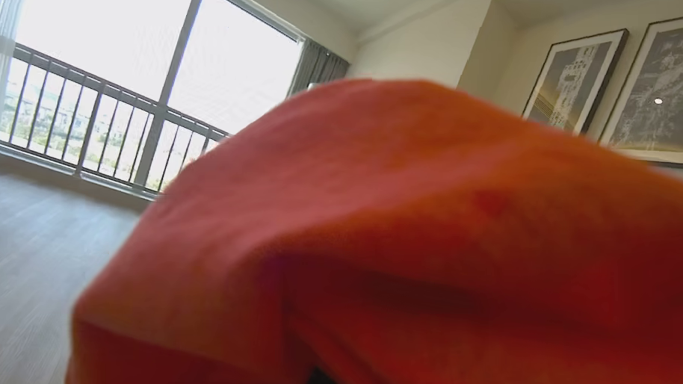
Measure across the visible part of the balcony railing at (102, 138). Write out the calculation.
True size ≈ 68.7 cm
Endpoints: (89, 172), (123, 87)
Size in the image = √((123 − 89)² + (172 − 87)²) = 92 px
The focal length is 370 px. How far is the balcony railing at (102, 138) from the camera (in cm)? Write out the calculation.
Depth = focal length × true size / size in the image = 370 × 68.7 / 92 = 276.3 cm
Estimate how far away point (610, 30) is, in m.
1.471
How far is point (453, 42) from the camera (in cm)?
200.7
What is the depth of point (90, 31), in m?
2.509
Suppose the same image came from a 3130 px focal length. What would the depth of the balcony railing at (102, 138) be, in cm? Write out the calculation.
Depth = focal length × true size / size in the image = 3130 × 68.7 / 92 = 2337.3 cm
